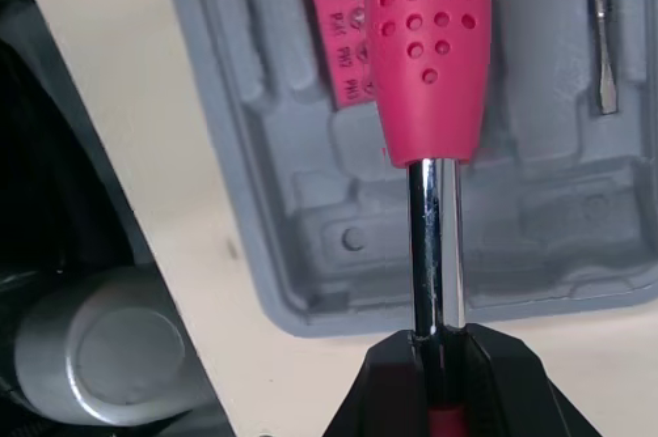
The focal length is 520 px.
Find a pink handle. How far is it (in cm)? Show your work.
Position in the image: (430, 25)
Opposite edges: (374, 73), (486, 73)
Size in the image = 486 - 374 = 112 px
True size ≈ 2.0 cm
Distance from the camera = focal length * true size / size in the image = 520 * 2.0 / 112 = 9.3 cm
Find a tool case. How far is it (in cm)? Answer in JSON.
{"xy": [585, 202], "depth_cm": 13.9}
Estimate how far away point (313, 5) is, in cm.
13.3
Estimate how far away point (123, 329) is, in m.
0.275
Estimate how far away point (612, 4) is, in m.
0.118
